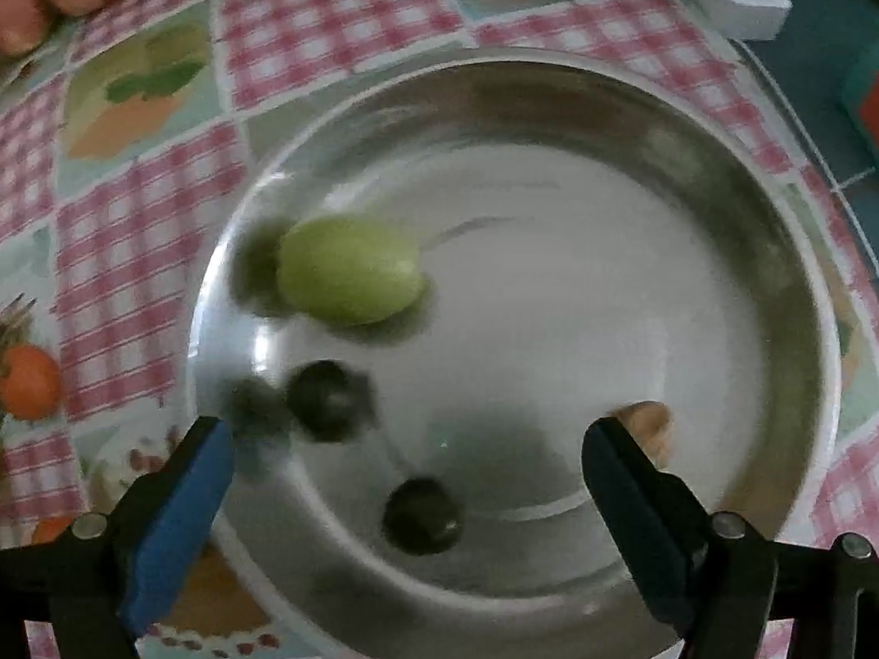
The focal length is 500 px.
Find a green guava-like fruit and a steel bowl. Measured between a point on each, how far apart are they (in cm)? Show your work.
Green guava-like fruit: pixel (352, 279), depth ≈ 16.1 cm
Steel bowl: pixel (809, 300), depth ≈ 13.4 cm
Gap in the image plane ≈ 15.9 cm
Depth gap = 16.1 − 13.4 = 2.7 cm
Total distance = √(gap in the image plane² + depth gap²) = √(15.9² + 2.7²) = 16.1 cm
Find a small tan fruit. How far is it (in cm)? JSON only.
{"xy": [646, 422], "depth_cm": 14.4}
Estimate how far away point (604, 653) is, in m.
0.119
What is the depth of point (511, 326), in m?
0.181
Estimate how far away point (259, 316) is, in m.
0.184
